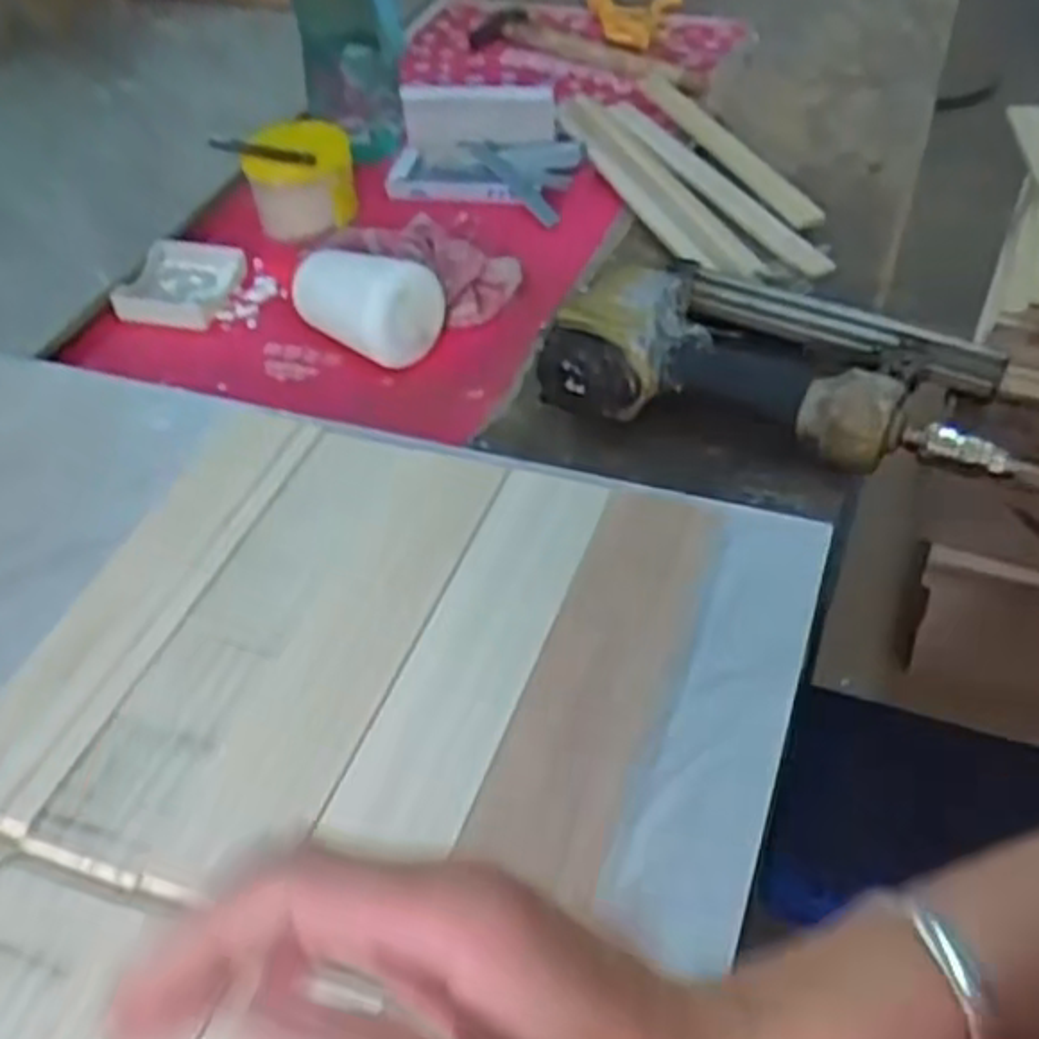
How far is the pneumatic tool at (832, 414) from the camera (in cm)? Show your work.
Edges: (537, 360), (1038, 466)
Actual size across the view ≈ 29.8 cm
Size in pixels = √((1038 − 537)² + (466 − 360)²) = 512 px
Focal length ≈ 1080 px
Distance from the camera = focal length × actual size / size in pixels = 1080 × 29.8 / 512 = 62.9 cm
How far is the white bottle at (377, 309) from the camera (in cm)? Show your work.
Edges: (291, 301), (445, 301)
Actual size across the view ≈ 10.0 cm
Size in pixels = 445 − 291 = 154 px
Distance from the camera = focal length × actual size / size in pixels = 1080 × 10.0 / 154 = 70.1 cm
